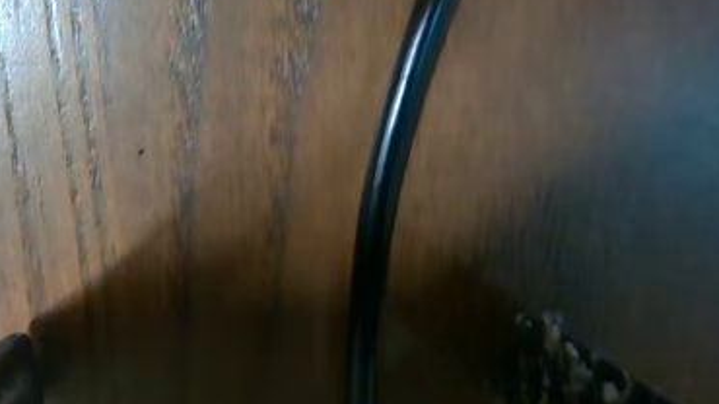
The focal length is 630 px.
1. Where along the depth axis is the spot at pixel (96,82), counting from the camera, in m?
0.078
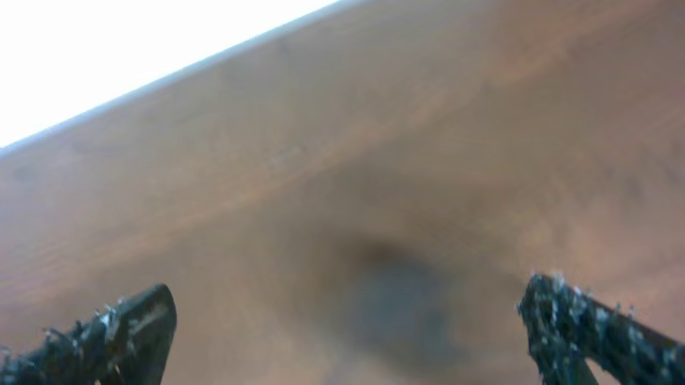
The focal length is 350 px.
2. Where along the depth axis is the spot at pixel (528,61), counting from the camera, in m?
0.407
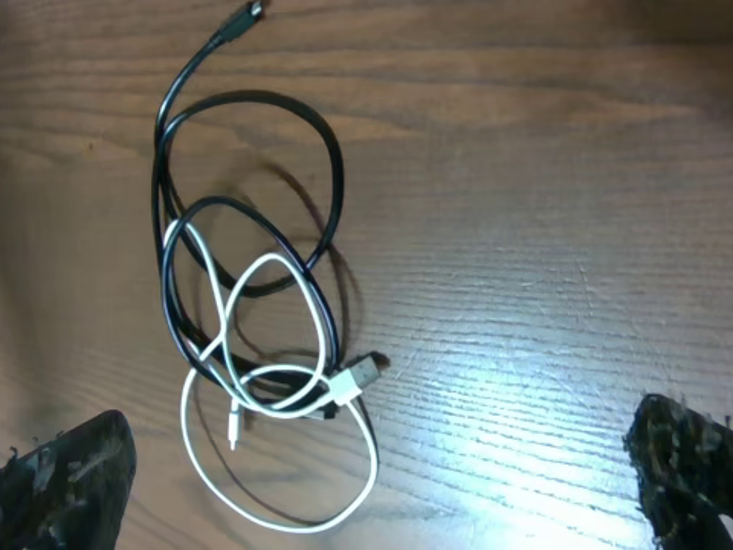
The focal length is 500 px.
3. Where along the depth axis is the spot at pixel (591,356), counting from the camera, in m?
0.201
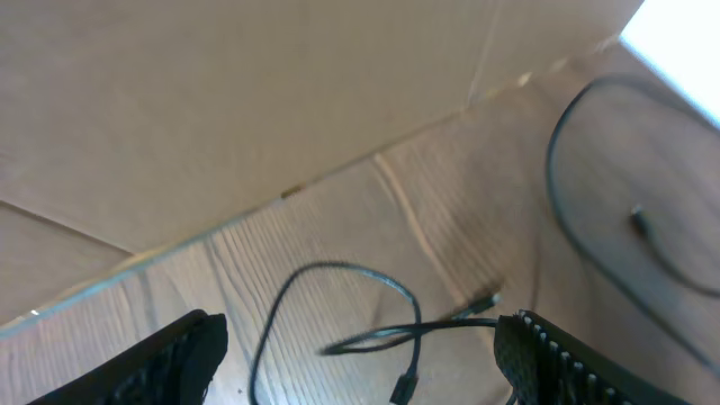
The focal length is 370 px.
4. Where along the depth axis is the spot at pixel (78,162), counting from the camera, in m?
0.229
